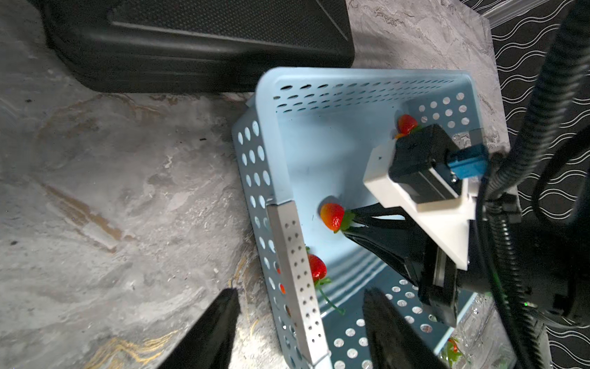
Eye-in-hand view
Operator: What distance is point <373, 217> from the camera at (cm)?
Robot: 22.7 centimeters
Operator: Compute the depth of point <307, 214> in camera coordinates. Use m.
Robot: 0.229 meters
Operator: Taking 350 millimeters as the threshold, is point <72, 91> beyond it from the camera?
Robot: No
